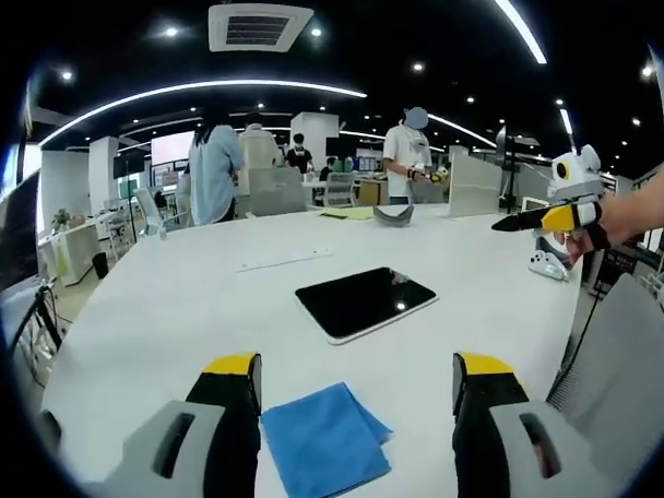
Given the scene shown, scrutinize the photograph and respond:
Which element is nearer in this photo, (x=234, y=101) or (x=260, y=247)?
(x=260, y=247)

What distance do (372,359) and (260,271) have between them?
0.340 m

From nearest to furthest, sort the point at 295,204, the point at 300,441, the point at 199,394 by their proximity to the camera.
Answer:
the point at 199,394
the point at 300,441
the point at 295,204

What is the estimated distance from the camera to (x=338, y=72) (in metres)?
3.375

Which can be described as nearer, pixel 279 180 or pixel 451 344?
pixel 451 344

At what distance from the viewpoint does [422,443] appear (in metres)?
0.145

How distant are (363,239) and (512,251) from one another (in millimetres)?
544

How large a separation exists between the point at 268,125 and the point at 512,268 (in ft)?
22.804

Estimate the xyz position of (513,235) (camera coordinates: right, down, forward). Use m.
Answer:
(0.845, -0.071, 0.832)

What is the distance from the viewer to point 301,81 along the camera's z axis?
10.461 ft

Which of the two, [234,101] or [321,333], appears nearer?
[321,333]

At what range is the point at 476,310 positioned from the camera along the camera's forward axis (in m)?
0.343

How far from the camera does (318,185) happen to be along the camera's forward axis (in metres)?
3.201

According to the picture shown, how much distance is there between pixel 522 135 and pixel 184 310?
7201 mm

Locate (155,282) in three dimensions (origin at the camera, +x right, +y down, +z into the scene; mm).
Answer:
(-440, 78, 444)

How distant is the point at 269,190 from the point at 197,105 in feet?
14.081

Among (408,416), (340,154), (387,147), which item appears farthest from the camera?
(340,154)

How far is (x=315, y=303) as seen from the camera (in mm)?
382

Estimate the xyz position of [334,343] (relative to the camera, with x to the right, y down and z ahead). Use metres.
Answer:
(0.002, 0.127, 0.292)

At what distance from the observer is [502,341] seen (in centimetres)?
25.9

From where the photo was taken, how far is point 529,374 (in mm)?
186

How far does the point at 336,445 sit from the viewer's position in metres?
0.148

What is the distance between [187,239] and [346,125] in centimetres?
622.6
